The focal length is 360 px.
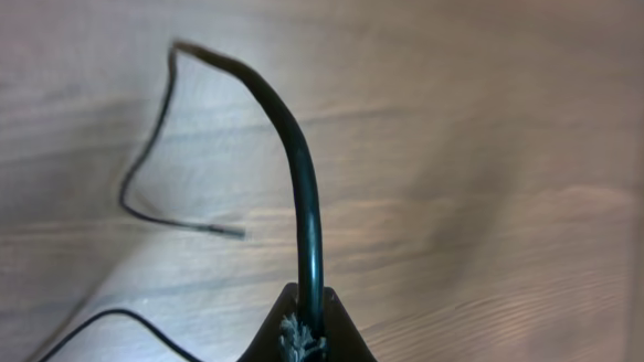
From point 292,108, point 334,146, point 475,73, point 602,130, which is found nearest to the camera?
point 292,108

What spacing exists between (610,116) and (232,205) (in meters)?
0.709

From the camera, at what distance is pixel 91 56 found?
1.020 ft

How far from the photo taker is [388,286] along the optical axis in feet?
1.573

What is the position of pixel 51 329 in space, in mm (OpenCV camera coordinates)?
(-244, 134, 317)

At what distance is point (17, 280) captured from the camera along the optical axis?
0.993ft

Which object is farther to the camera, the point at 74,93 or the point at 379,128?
the point at 379,128

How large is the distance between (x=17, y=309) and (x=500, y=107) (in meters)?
0.624

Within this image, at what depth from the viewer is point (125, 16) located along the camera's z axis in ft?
1.048

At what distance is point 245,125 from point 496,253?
1.431 feet

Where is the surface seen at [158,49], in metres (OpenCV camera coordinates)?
(-0.155, -0.125, 0.334)

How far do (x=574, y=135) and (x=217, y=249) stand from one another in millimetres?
623

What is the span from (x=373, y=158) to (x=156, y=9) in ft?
0.933

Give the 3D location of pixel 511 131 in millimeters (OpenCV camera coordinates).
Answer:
(293, -76, 556)

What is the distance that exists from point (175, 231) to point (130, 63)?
165 mm

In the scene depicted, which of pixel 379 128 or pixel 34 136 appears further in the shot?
pixel 379 128

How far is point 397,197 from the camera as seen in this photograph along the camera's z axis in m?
0.471

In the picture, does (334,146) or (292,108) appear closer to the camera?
(292,108)

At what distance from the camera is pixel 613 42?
25.67 inches

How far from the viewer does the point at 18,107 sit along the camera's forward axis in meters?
0.292

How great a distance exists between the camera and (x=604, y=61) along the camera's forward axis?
2.117 ft

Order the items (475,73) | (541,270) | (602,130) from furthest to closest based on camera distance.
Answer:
(602,130), (541,270), (475,73)

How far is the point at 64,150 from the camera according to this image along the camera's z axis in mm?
309
